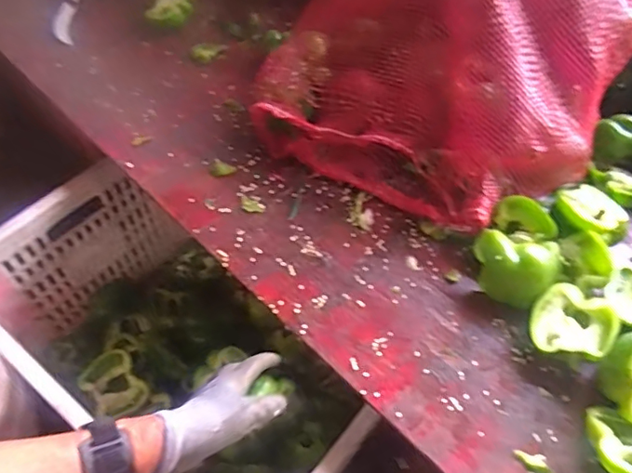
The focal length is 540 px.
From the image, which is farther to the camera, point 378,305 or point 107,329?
point 107,329

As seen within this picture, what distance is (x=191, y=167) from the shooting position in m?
0.683

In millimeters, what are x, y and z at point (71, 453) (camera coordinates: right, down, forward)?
(-177, 158, 397)

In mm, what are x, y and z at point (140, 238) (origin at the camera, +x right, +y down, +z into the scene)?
(-303, 4, 946)

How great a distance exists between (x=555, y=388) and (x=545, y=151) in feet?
0.827

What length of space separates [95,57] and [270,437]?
632 millimetres

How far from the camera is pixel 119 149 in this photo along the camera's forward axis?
28.46 inches

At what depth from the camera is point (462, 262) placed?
2.031 feet

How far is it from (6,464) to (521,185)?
55.7cm

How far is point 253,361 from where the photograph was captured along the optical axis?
1.736 feet

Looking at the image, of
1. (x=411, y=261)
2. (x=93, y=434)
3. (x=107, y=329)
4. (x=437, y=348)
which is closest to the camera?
(x=93, y=434)

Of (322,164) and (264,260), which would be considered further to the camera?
(322,164)

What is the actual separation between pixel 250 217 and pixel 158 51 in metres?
0.399

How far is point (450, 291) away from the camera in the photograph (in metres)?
0.597

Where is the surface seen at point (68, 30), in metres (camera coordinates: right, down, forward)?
(-0.418, -0.350, 0.935)

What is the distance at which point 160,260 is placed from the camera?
1.039 meters

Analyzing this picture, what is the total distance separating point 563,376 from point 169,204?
48.1 centimetres

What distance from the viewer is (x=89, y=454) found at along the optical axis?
40.0 centimetres

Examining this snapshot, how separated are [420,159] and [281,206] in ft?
0.629

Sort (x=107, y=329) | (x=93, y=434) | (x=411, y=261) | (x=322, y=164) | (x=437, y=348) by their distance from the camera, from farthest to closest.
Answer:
(x=107, y=329)
(x=322, y=164)
(x=411, y=261)
(x=437, y=348)
(x=93, y=434)

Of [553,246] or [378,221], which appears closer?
[553,246]

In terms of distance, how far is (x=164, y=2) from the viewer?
89.8 cm

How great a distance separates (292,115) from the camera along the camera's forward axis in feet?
2.117
